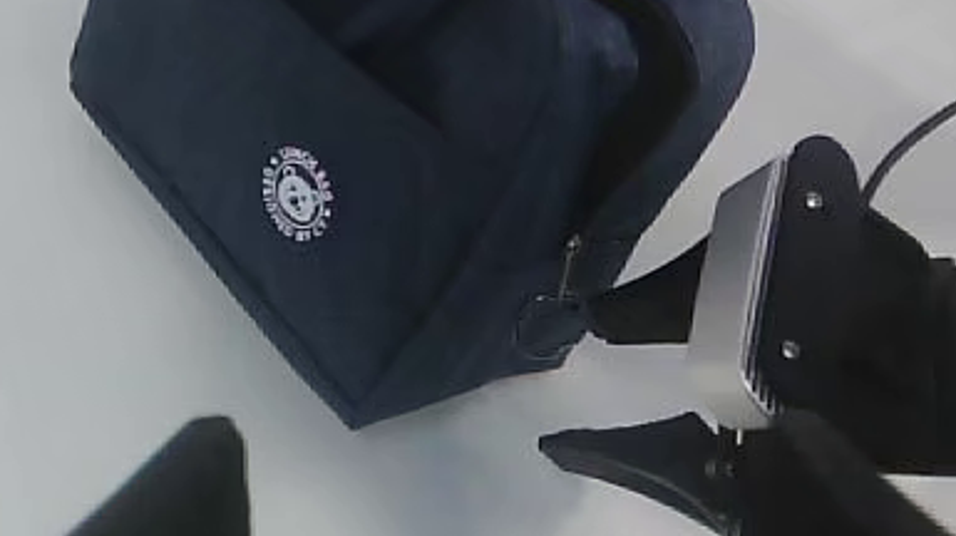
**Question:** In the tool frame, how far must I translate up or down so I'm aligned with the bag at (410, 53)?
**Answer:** 29 millimeters down

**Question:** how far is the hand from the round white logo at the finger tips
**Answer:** 315 millimeters

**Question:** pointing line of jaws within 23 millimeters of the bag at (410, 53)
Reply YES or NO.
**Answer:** NO

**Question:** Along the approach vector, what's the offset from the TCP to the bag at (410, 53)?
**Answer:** 276 millimeters

